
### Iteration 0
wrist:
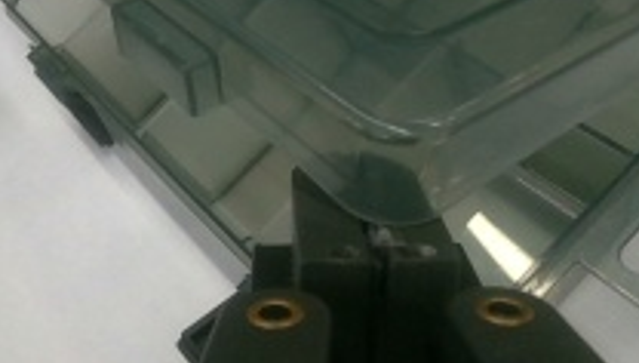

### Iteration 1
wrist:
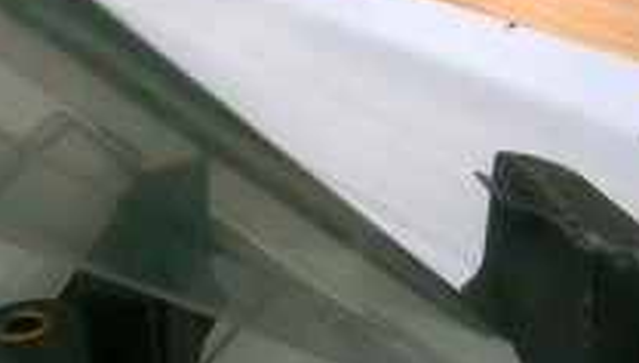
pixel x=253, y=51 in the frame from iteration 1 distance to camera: 29.3 centimetres.
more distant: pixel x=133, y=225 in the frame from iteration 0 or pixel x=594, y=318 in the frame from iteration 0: Pixel x=133, y=225 in the frame from iteration 0.
